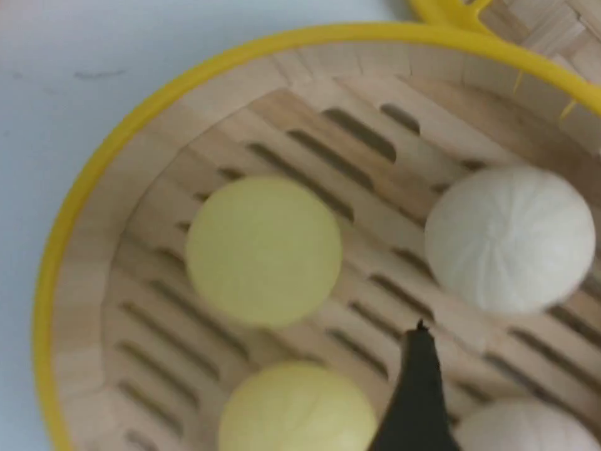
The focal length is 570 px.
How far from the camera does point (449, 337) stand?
20.3cm

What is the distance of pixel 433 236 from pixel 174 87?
0.324 feet

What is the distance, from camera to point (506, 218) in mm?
168

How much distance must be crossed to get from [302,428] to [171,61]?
0.18 meters

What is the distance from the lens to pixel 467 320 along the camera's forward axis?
20.1cm

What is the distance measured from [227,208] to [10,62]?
0.565 feet

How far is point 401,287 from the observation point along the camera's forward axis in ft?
0.68

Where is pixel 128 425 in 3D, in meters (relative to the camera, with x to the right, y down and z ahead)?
(-0.068, 0.079, 0.229)

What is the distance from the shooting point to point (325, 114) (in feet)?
0.70

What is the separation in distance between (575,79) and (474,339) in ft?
0.31

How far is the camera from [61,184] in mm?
280

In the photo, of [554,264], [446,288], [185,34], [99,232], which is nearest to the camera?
[554,264]

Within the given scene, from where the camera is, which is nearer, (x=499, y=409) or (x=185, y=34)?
(x=499, y=409)

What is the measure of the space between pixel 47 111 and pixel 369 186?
0.559 feet

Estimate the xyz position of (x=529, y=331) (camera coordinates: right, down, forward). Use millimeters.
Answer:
(81, 37, 197)

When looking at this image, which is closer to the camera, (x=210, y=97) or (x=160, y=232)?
(x=210, y=97)

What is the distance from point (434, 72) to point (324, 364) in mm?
113

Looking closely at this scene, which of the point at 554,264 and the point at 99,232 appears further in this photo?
the point at 99,232

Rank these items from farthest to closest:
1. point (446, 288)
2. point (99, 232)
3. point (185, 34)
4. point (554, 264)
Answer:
1. point (185, 34)
2. point (99, 232)
3. point (446, 288)
4. point (554, 264)

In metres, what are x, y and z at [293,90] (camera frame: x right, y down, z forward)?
(-0.002, -0.050, 0.211)

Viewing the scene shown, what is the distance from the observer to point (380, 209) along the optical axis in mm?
208

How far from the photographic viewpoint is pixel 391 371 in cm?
20.8

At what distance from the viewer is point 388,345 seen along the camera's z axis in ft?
0.68
